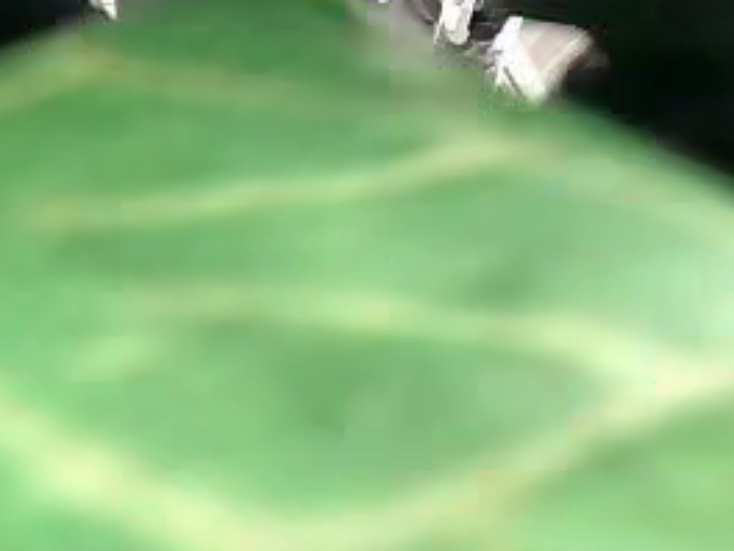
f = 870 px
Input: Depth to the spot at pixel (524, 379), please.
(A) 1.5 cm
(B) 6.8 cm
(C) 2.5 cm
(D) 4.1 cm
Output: B
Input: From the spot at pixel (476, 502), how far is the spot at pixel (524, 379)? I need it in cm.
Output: 1.4 cm
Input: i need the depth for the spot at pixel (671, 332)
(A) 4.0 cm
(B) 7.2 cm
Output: B
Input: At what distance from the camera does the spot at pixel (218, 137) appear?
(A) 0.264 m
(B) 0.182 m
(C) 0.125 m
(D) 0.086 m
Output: D
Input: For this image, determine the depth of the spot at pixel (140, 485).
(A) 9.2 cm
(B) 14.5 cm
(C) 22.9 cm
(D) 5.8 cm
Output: D
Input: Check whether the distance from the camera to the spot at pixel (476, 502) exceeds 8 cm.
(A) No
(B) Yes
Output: A
